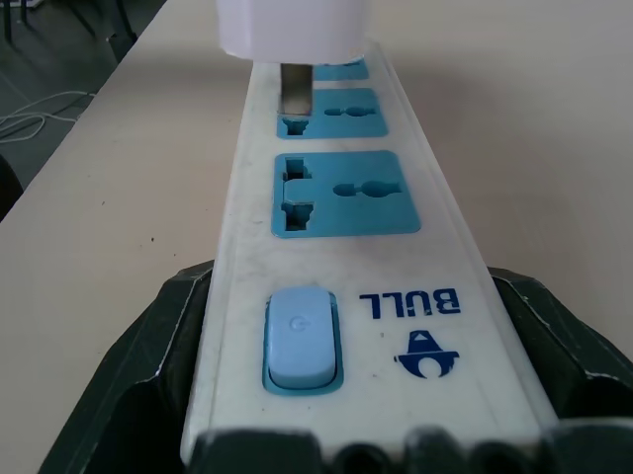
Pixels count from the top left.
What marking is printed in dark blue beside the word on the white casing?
A bull's head logo

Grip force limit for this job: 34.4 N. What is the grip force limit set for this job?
34.4 N

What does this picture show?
A dark gripper is around a white power strip with blue sockets on a pale table, with a white object above its far end.

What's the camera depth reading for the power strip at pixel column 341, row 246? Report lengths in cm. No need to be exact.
8 cm or so.

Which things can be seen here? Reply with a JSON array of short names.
["power strip", "switch", "sockets", "white object with a metal prong", "table", "gripper", "cable"]

